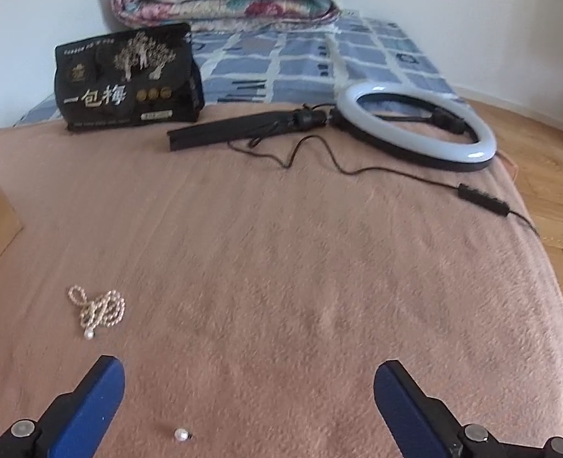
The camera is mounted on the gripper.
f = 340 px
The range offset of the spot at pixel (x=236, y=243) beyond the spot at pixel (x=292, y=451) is 0.124 metres.
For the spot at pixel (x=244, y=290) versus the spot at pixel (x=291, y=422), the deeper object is the spot at pixel (x=244, y=290).
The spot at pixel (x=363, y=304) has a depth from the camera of 0.261 metres.
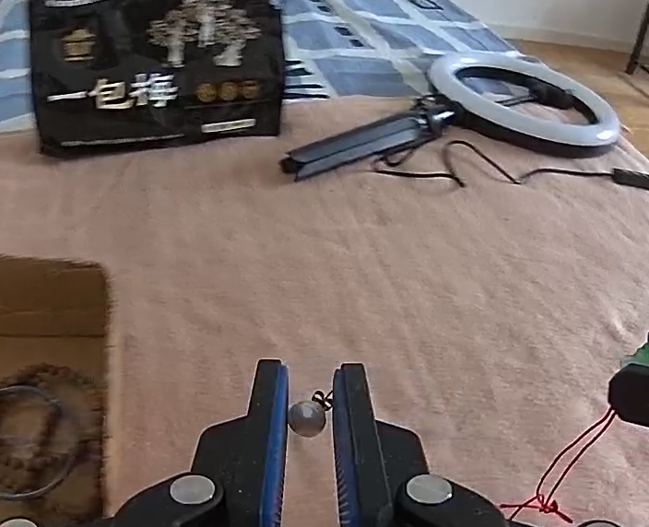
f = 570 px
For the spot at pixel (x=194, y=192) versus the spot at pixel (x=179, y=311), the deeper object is the spot at pixel (x=194, y=192).
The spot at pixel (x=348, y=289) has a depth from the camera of 0.399 metres.
